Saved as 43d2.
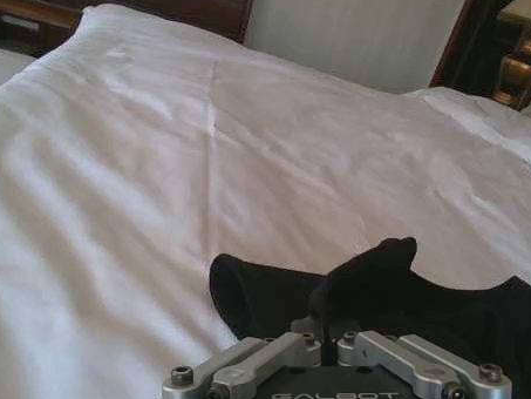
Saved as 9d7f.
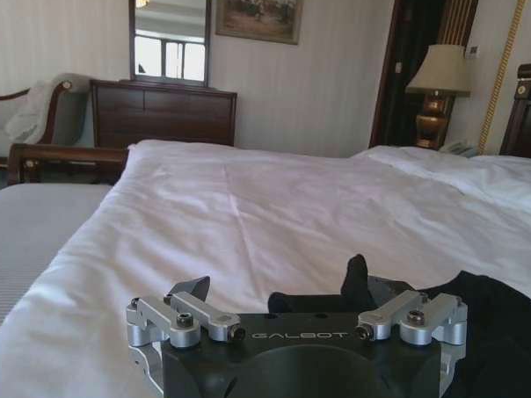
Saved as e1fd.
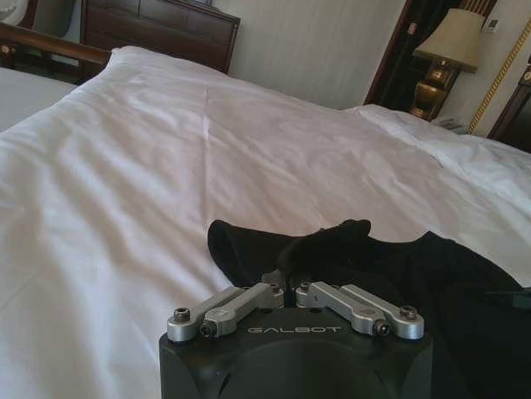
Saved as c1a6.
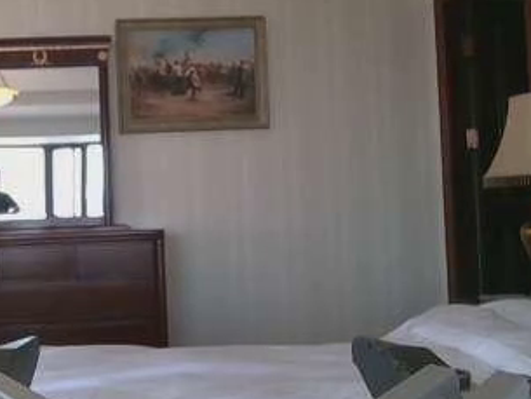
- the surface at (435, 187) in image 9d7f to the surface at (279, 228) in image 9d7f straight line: 0.69 meters
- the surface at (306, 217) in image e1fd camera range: 0.49 meters
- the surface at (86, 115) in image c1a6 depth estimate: 3.44 meters
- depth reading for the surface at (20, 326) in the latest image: 2.91 meters
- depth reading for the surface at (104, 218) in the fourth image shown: 3.43 meters
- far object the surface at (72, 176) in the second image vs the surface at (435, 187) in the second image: the surface at (72, 176) in the second image
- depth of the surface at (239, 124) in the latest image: 3.65 meters
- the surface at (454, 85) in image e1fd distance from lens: 2.49 meters
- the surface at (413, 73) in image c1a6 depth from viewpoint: 3.88 meters
